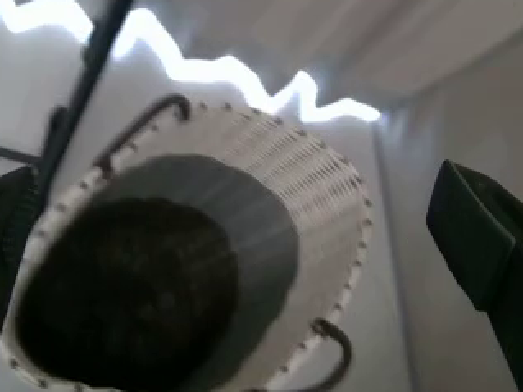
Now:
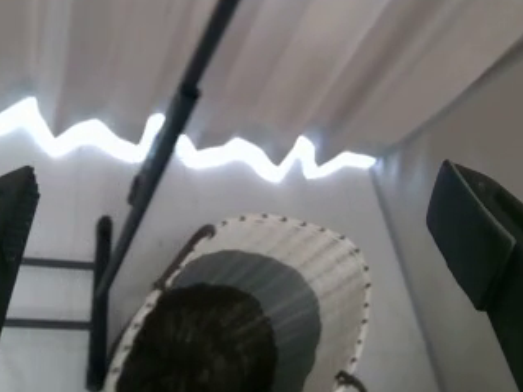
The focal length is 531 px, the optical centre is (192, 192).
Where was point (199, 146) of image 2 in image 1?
[186, 55]
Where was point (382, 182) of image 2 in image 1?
[385, 140]
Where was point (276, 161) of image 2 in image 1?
[271, 91]
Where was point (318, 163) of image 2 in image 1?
[318, 104]
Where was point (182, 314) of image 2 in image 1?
[134, 235]
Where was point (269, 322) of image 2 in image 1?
[235, 259]
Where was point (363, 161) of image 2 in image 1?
[366, 113]
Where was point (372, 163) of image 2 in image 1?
[377, 117]
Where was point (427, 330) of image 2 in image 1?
[406, 305]
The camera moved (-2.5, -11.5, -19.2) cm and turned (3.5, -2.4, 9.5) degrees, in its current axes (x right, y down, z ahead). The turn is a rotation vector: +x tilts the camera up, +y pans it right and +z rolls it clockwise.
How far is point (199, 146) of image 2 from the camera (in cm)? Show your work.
Same point in image 1: (186, 55)
Lens distortion: small
Without the rotation = (186, 55) rotated by (-3.5, 2.4, -9.5) degrees = (189, 90)
Parallax in y = 90 - 146 = -56 px
Pixels from centre = 90 - 192 = -102 px
Depth = (focal length * move down - pixels from centre * move ahead) / parallax = (531 * (-11.5) - (-102) * (-19.2)) / (-56) = (-6106.5 - 1958.4) / (-56) = -8064.9 / (-56) = 144.0 cm
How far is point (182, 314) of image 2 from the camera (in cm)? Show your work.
Same point in image 1: (134, 235)
Lens distortion: small
Without the rotation = (134, 235) rotated by (-3.5, 2.4, -9.5) degrees = (167, 275)
Parallax in y = 275 - 314 = -39 px
Pixels from centre = 275 - 192 = 83 px
Depth = (focal length * move down - pixels from centre * move ahead) / parallax = (531 * (-11.5) - 83 * (-19.2)) / (-39) = (-6106.5 - (-1593.6)) / (-39) = -4512.9 / (-39) = 115.7 cm
